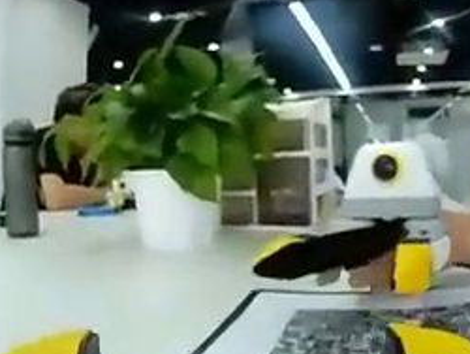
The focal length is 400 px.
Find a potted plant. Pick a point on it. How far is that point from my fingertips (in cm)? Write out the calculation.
Where the fingertips would meet: at (227, 304), depth ~ 12.4 cm
Potted plant: at (185, 130), depth ~ 56.0 cm
Ahead = object depth - fingertip depth = 56.0 - 12.4 = 43.6 cm
Right of the fingertips ~ -6.8 cm
Down from the fingertips ~ -7.8 cm
Total distance = sqrt(ahead**2 + right**2 + down**2) = sqrt(43.6**2 + (-6.8)**2 + (-7.8)**2) = 44.8 cm
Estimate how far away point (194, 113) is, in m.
0.55
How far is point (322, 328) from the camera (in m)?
0.28
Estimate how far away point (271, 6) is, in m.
4.50
